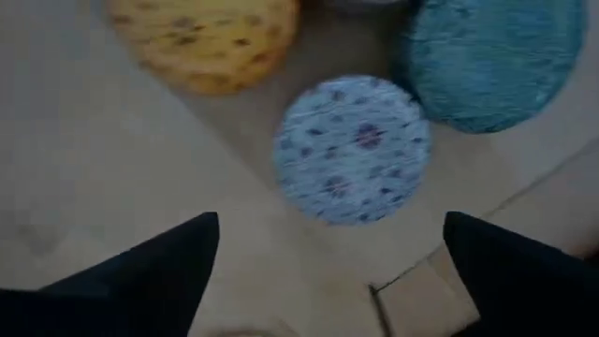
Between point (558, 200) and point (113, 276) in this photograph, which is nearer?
point (113, 276)

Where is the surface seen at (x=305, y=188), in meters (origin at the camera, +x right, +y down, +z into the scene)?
(0.001, 0.007, 0.121)

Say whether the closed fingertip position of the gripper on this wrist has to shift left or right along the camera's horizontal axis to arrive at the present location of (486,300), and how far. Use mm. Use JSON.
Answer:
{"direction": "right", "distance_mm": 41}

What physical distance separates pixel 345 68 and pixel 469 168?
11.4cm

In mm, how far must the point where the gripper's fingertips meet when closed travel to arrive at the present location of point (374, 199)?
25

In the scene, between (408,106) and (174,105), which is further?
(174,105)

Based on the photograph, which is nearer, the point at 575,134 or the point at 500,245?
the point at 500,245

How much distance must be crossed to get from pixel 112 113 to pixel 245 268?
0.472 feet

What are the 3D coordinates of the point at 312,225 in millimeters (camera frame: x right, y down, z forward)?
(7, 41, 229)

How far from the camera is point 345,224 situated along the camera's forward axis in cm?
12.9

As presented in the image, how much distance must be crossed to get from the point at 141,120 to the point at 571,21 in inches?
8.40

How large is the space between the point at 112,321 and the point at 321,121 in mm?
82

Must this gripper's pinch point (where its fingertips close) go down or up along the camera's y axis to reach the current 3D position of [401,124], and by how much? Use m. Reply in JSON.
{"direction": "up", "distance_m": 0.035}

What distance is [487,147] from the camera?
0.208 meters

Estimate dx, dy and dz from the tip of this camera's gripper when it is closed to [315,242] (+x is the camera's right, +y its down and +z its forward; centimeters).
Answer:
(-0.1, 3.8, 12.6)

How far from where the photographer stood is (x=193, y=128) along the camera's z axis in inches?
7.67

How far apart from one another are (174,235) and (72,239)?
0.198 m

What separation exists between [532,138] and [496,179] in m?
0.035

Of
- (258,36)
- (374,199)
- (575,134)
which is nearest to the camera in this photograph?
(258,36)

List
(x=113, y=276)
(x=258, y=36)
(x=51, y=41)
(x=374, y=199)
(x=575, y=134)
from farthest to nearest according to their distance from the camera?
(x=575, y=134) → (x=51, y=41) → (x=374, y=199) → (x=258, y=36) → (x=113, y=276)

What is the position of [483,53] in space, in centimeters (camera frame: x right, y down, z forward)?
(6.2, -4.0, 10.4)

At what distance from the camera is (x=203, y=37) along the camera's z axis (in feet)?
0.325

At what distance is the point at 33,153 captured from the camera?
0.641 feet

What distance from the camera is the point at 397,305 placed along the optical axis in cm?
26.7

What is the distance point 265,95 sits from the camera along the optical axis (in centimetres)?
18.9

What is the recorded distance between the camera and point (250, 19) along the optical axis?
98 millimetres

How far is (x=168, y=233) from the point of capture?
8.3cm
